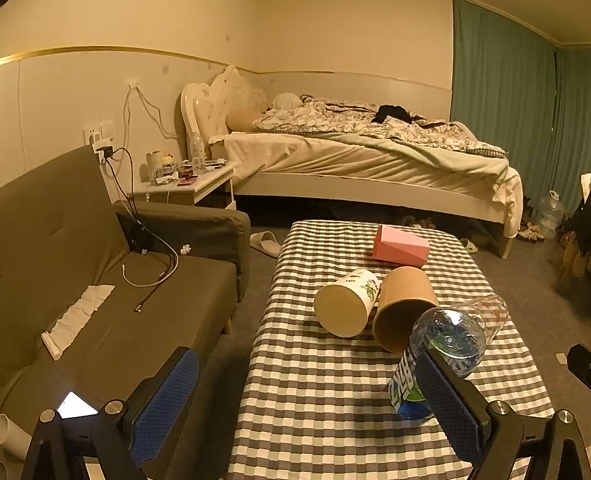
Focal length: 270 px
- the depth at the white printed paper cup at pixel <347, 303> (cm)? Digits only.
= 30.5
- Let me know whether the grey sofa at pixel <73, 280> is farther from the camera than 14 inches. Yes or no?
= yes
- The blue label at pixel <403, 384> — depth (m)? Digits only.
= 0.213
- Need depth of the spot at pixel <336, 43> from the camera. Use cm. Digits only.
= 231.6
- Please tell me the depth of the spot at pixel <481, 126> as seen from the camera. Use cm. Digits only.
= 240.4
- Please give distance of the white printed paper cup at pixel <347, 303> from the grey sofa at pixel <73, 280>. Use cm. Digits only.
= 84.9
